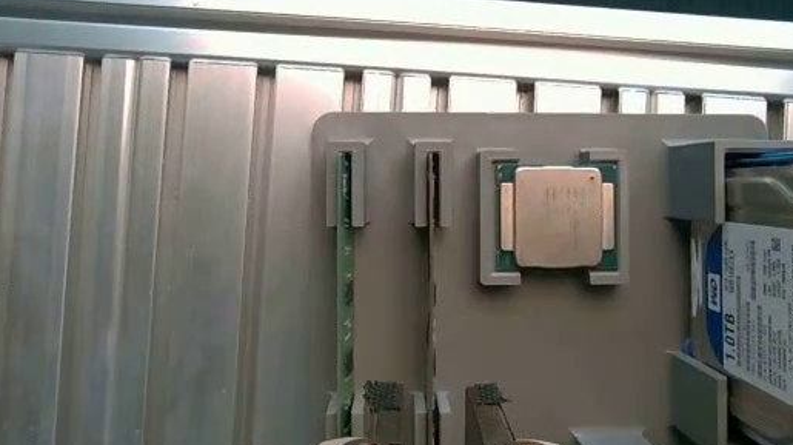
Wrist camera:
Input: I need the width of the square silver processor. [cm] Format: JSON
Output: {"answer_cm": 3.7}
